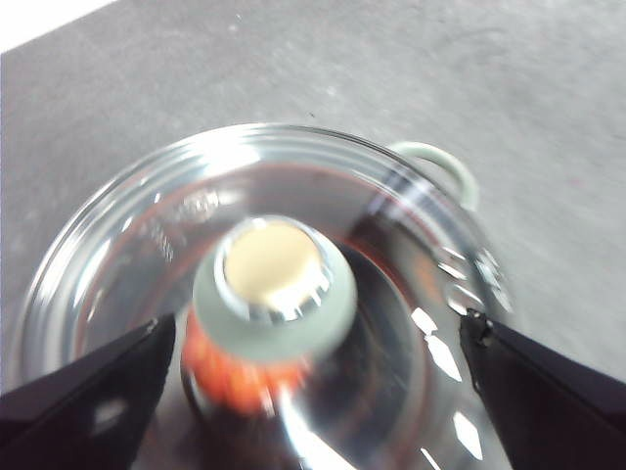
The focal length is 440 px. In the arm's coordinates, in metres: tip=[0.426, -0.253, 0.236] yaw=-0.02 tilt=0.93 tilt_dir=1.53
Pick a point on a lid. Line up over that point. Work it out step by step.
Lid: pixel (375, 244)
Spot straight below the gripper: (315, 441)
Offset right in the image ≈ 0.036 m
Offset up in the image ≈ 0.093 m
Image right, in the arm's axes = (cos(yaw), sin(yaw)) = (cos(-0.02), sin(-0.02)) = (1.000, -0.020)
Image up, in the arm's axes = (-sin(yaw), cos(yaw)) = (0.020, 1.000)
Move = offset right * image right + offset up * image up = 0.036 * (1.000, -0.020) + 0.093 * (0.020, 1.000) = (0.038, 0.092) m
Goal = tip + move = (0.426, -0.253) + (0.038, 0.092) = (0.464, -0.161) m
Length of the move = sqrt(0.038^2 + 0.092^2) = 0.100 m
Already lined up (within 0.02 m)? 0.100 >= 0.02, so no
